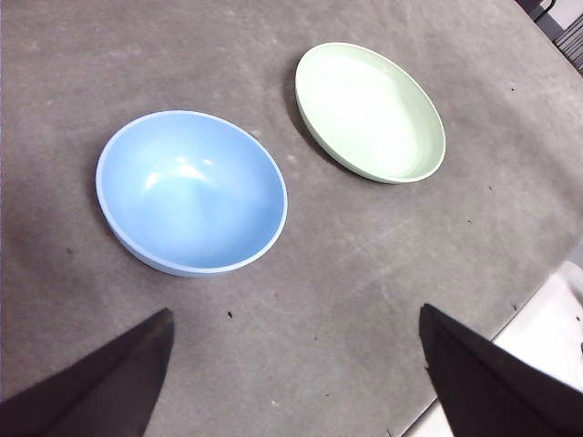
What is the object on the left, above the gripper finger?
It is a light blue bowl.
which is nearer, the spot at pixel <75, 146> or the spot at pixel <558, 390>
the spot at pixel <558, 390>
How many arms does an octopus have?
Eight arms
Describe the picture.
Two empty bowls, one light blue and one pale green, sit on a brownish-grey surface, with dark gripper fingers at the bottom edge.
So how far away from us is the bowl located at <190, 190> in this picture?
346 mm
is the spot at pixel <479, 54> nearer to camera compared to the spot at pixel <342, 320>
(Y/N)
N
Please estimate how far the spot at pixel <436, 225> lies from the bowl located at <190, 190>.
280 mm
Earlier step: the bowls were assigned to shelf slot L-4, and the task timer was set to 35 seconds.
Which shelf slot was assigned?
Slot L-4
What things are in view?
A blue bowl, a pale green bowl, a brownish-grey surface and two dark gripper fingers.
